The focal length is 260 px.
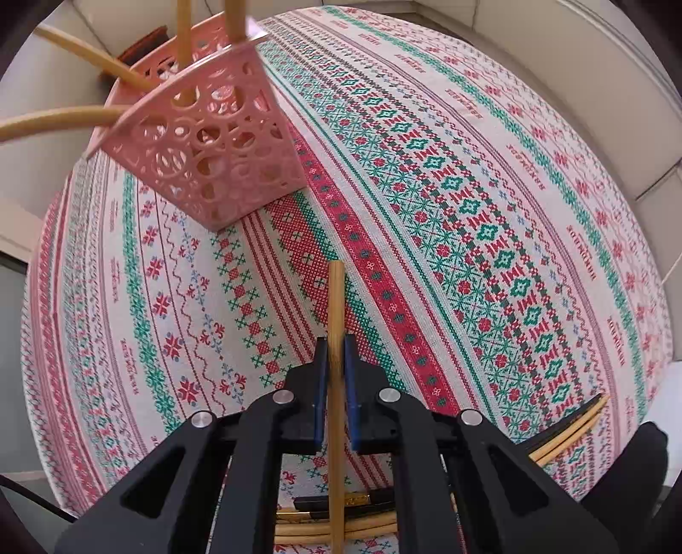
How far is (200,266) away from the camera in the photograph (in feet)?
0.579

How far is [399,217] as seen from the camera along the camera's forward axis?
16.8cm

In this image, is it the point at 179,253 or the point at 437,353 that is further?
the point at 179,253

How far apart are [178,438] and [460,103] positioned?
1.015 ft

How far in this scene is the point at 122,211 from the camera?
0.208m

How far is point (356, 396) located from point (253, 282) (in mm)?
113

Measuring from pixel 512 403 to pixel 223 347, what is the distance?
19.3 cm

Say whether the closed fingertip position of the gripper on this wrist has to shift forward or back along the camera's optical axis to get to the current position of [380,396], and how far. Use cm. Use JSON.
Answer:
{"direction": "back", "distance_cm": 5.1}

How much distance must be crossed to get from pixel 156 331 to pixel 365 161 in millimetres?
209

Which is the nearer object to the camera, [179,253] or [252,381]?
[252,381]

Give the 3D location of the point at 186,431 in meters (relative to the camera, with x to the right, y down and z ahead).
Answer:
(-0.046, 0.046, 0.061)

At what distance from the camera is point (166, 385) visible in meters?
0.156

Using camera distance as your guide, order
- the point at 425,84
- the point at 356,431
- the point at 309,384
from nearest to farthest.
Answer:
the point at 356,431 → the point at 309,384 → the point at 425,84

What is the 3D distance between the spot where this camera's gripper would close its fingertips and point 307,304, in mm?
43

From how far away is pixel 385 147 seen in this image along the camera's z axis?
185 mm

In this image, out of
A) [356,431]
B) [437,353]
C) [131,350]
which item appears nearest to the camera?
[356,431]

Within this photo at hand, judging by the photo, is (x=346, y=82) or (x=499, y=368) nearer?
(x=499, y=368)

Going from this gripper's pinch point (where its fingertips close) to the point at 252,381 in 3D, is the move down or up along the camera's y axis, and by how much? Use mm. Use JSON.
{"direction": "down", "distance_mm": 27}

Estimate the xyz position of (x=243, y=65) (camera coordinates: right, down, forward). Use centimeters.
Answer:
(-4.4, -10.1, 8.6)

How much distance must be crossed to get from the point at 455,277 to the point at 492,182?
0.088m

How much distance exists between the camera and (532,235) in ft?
0.497

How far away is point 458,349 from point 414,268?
0.057 meters

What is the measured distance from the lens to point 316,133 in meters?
0.197

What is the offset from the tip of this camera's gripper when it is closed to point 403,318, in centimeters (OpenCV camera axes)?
(3.8, -1.4, 2.2)

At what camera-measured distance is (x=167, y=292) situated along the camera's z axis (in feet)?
0.575

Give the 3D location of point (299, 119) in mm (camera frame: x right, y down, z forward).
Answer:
(-33, -148, 205)

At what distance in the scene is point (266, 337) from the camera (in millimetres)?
158
